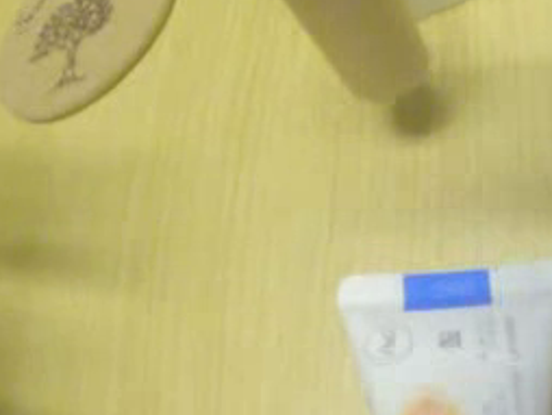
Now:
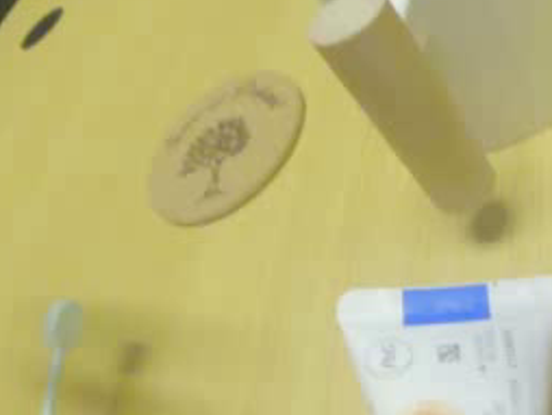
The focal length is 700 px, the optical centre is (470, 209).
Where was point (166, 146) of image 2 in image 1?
[16, 28]
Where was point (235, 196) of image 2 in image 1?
[96, 82]
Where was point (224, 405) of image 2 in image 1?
[97, 343]
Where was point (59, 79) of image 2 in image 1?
out of view
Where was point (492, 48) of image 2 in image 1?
out of view
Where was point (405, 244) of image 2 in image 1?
[307, 135]
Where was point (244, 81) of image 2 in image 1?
out of view
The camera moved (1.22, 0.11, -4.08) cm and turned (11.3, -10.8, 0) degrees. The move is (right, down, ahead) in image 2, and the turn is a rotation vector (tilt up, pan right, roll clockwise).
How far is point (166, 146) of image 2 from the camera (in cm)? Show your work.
Same point in image 1: (16, 28)
Lens distortion: too large to triangulate
Depth by eye ≈ 29.4 cm
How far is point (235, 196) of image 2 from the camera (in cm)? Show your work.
Same point in image 1: (96, 82)
Lens distortion: too large to triangulate
Depth by eye ≈ 25.6 cm
